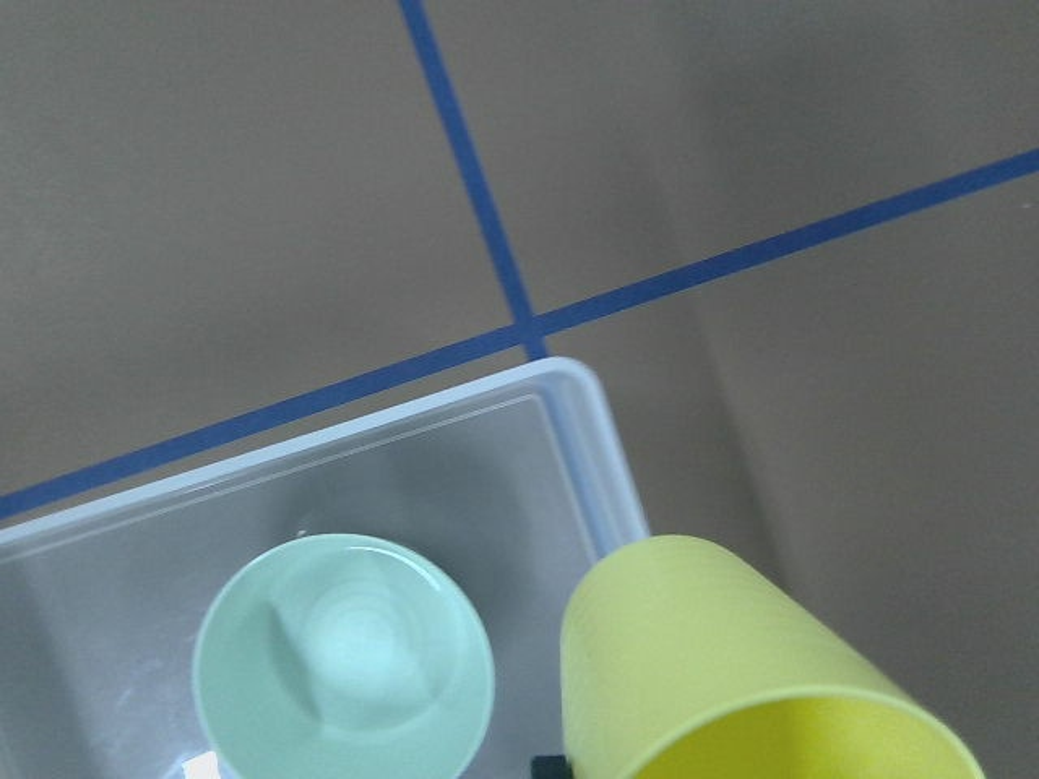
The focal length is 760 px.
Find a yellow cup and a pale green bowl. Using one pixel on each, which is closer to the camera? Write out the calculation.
Yellow cup: at (702, 674), depth ≈ 13.4 cm
Pale green bowl: at (344, 664), depth ≈ 35.6 cm
Depths: 13.4 < 35.6
Closer: yellow cup
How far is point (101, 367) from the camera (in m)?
0.346
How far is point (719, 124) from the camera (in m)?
0.349
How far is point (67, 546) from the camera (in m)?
0.349
